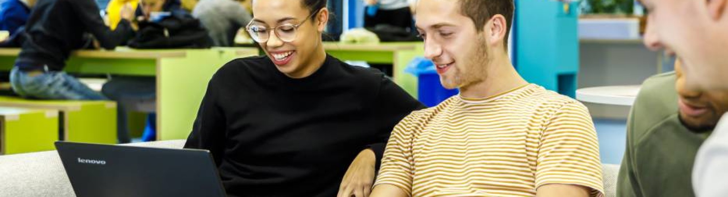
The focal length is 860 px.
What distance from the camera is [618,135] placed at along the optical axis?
625cm

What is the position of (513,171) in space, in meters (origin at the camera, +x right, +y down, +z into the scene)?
(0.24, 0.12, 1.40)

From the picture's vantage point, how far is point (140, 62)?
184 inches

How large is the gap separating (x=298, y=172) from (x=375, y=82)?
0.26 metres

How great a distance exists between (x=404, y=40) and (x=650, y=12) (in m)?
4.60

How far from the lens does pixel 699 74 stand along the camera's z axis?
595mm

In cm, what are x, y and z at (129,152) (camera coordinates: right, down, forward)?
(-41, 9, 150)

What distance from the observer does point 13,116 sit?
4129mm

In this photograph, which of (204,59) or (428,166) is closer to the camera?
(428,166)

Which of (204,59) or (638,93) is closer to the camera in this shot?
(638,93)

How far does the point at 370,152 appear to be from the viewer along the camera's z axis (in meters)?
1.73

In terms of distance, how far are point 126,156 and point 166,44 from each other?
3328 mm

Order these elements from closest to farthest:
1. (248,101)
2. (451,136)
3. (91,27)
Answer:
(451,136)
(248,101)
(91,27)

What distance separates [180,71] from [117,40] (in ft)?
1.27

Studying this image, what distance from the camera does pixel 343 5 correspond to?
8.37m

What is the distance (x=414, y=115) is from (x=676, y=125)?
0.63 meters

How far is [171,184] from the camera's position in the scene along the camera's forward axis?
1493 mm

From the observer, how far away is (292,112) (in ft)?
6.04

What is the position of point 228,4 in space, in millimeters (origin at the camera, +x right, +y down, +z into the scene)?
(-905, -628, 5738)

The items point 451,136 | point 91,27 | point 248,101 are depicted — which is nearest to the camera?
point 451,136

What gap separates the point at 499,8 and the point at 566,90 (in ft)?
14.6

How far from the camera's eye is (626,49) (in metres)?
7.36

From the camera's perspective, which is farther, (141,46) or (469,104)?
(141,46)
